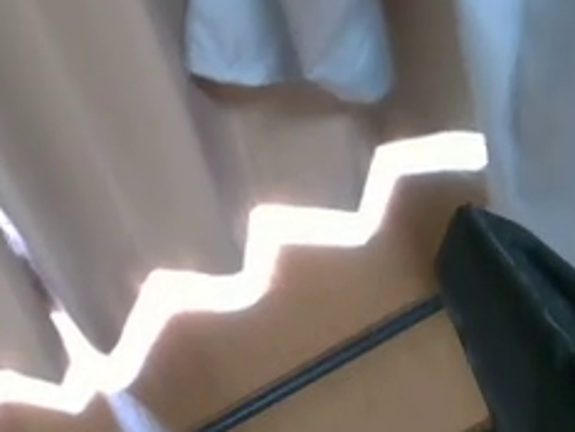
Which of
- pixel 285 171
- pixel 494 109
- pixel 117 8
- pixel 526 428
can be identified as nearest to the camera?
pixel 526 428

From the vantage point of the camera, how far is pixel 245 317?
39.41 inches

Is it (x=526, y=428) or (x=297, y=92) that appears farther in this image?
(x=297, y=92)

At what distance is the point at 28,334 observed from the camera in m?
0.964

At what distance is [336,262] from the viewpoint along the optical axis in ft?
3.389

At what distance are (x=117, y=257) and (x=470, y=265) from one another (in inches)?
31.77

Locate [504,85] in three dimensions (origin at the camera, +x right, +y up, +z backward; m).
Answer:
(0.143, 0.088, -0.620)

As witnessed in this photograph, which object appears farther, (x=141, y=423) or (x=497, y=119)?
(x=141, y=423)

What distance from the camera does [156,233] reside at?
3.253 feet

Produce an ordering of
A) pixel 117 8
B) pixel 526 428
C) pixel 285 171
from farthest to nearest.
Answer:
pixel 285 171, pixel 117 8, pixel 526 428

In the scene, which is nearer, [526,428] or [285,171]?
[526,428]

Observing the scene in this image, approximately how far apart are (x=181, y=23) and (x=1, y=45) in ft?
0.617

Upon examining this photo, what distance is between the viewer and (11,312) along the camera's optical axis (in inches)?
37.37

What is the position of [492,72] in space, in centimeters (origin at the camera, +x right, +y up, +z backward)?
(13.4, 9.7, -61.9)

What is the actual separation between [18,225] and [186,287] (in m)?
0.242

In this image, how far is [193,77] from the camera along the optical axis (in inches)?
35.04

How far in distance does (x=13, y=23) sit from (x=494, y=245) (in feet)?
2.142

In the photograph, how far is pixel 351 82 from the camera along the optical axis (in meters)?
0.788

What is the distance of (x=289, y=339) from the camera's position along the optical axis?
973 mm

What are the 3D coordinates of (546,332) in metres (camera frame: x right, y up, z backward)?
(0.049, -0.023, -0.176)

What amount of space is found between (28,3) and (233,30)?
19.6 cm

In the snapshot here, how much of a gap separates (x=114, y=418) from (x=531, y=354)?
0.813 meters

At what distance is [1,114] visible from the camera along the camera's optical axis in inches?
31.14
